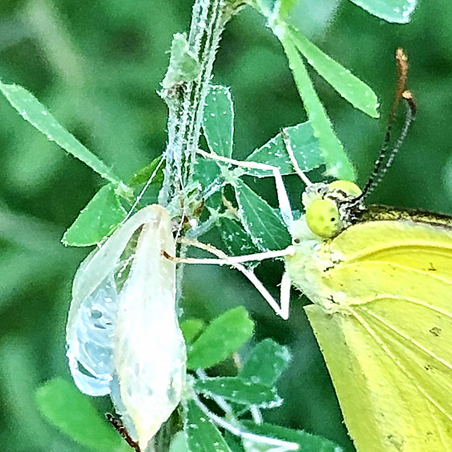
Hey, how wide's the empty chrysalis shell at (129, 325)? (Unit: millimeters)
8 mm
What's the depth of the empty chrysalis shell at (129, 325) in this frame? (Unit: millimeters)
98 mm
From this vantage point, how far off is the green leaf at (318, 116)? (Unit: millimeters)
98 mm
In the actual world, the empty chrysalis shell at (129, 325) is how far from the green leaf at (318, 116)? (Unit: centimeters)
2 cm
